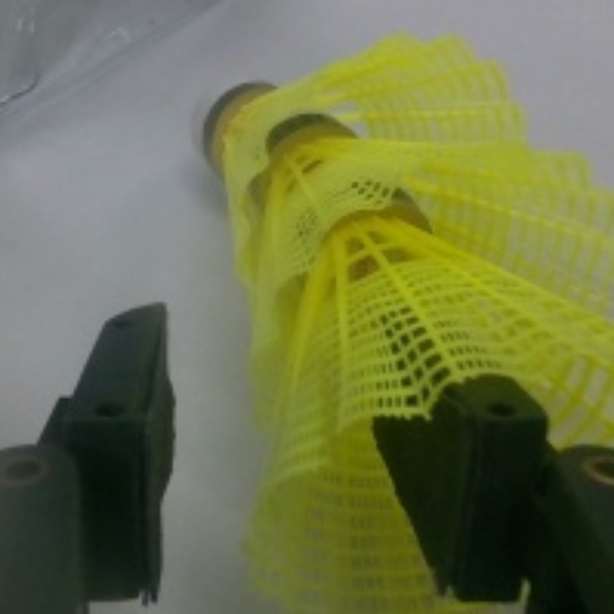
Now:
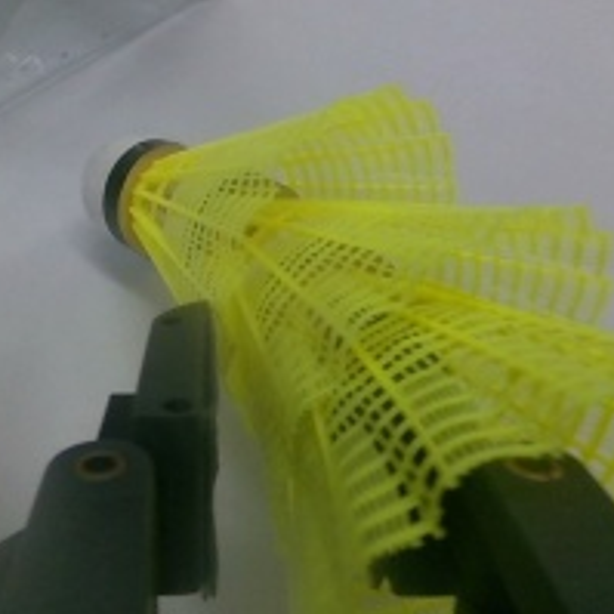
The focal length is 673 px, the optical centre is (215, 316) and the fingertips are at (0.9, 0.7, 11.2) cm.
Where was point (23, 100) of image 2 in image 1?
[117, 64]
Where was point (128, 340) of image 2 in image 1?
[215, 269]
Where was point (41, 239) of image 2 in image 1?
[152, 178]
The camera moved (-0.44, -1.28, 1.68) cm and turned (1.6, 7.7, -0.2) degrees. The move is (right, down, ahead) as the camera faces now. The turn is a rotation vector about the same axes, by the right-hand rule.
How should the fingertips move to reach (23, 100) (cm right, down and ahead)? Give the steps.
Match in image 1: (117, 64)
Lens distortion: small
Without the rotation = (117, 64) rotated by (-1.6, -7.7, 0.2) degrees = (25, 78)
Shift in y = 78 − 100 = -22 px
Pixels from centre = 78 − 316 = -238 px
Depth = (focal length × move down − pixels from centre × move ahead) ÷ shift = (673 × (-1.28) − (-238) × 1.68) ÷ (-22) = (-861.44 − (-399.84)) ÷ (-22) = -461.6 ÷ (-22) = 21.0 cm
Right of the camera = (x − centre x) × depth ÷ focal length = (23 − 215) × 21.0 ÷ 673 = -6.0 cm
Down from the camera = (y − centre y) × depth ÷ focal length = (100 − 316) × 21.0 ÷ 673 = -6.7 cm
From the fingertips = (right, down, depth) − fingertips = (-6.0, -6.7, 21.0) − (0.9, 0.7, 11.2) = (-6.9, -7.4, 9.8) cm
Is that point where the fingertips would close? no
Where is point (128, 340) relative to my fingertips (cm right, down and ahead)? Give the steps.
Match in image 1: (215, 269)
Lens distortion: small
Without the rotation = (215, 269) rotated by (-1.6, -7.7, 0.2) degrees = (124, 287)
Shift in y = 287 − 340 = -53 px
Pixels from centre = 287 − 316 = -29 px
Depth = (focal length × move down − pixels from centre × move ahead) ÷ shift = (673 × (-1.28) − (-29) × 1.68) ÷ (-53) = (-861.44 − (-48.72)) ÷ (-53) = -812.72 ÷ (-53) = 15.3 cm
Right of the camera = (x − centre x) × depth ÷ focal length = (128 − 215) × 15.3 ÷ 673 = -2.0 cm
Down from the camera = (y − centre y) × depth ÷ focal length = (340 − 316) × 15.3 ÷ 673 = 0.5 cm
From the fingertips = (right, down, depth) − fingertips = (-2.0, 0.5, 15.3) − (0.9, 0.7, 11.2) = (-2.9, -0.2, 4.1) cm
Is that point where the fingertips would close? no
